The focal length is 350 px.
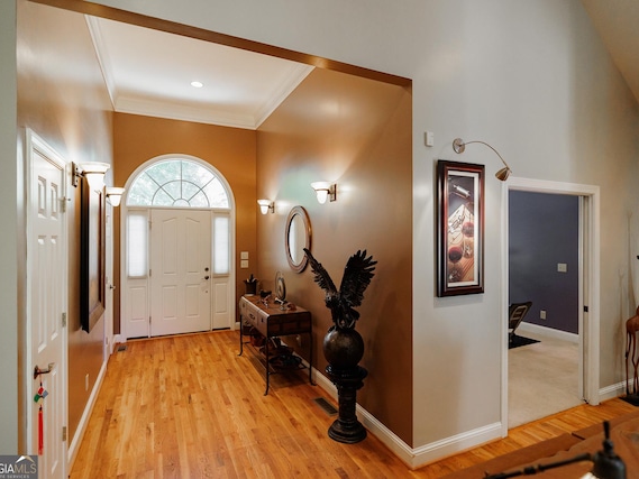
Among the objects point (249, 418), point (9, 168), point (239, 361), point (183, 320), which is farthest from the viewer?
point (183, 320)

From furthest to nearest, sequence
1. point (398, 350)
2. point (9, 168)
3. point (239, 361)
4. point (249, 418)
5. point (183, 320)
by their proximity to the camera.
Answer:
point (183, 320) > point (239, 361) > point (249, 418) > point (398, 350) > point (9, 168)

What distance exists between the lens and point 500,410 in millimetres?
2828

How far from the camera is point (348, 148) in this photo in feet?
10.8

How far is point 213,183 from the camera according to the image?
6.11 m

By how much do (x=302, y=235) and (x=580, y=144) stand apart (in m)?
2.97

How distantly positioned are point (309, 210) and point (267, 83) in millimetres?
1999

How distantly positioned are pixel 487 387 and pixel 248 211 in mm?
4642

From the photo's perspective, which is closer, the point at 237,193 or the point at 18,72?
the point at 18,72

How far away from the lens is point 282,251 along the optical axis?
16.3 ft

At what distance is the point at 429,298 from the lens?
253 cm

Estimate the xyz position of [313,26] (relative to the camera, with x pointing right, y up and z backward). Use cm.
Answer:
(-3, 126, -208)

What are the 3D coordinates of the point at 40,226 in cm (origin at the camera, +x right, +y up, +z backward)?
(-142, 7, -182)

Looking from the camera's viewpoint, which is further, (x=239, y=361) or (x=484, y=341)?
(x=239, y=361)

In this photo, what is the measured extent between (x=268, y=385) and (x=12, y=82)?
327 centimetres

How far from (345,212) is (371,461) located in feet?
6.69

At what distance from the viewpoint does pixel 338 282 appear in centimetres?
345

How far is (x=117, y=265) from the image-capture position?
5435 mm

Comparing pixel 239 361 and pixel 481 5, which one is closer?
pixel 481 5

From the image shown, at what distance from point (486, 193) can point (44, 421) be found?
3.18 metres

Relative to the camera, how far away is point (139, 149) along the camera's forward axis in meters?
5.52

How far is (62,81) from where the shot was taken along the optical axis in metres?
2.33

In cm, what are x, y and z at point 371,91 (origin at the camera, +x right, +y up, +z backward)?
(43, 124, -294)
